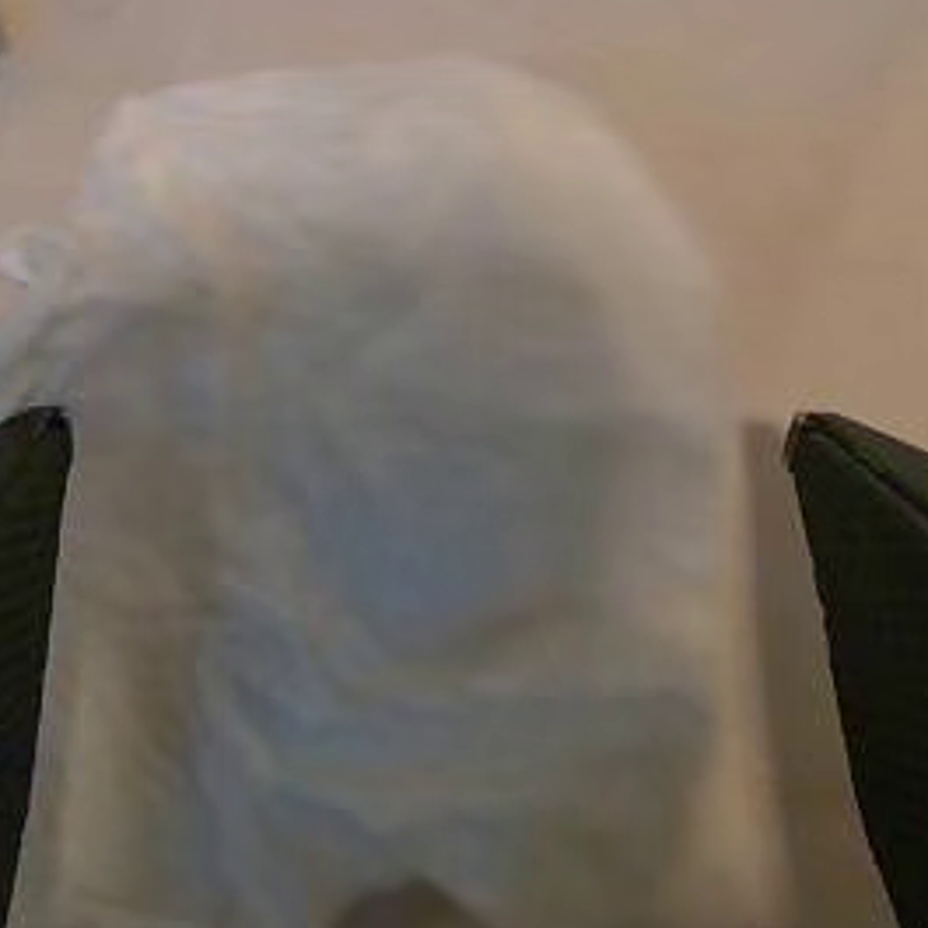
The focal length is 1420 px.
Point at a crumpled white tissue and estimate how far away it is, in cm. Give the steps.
Location: (379, 513)
Edges: (295, 70), (388, 887)
Apparent span = √((388 − 295)² + (887 − 70)²) = 822 px
Actual span ≈ 6.2 cm
Depth = focal length × actual span ÷ apparent span = 1420 × 6.2 ÷ 822 = 10.7 cm
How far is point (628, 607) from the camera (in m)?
0.096
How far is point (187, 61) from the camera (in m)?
0.127
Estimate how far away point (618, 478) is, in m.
0.096
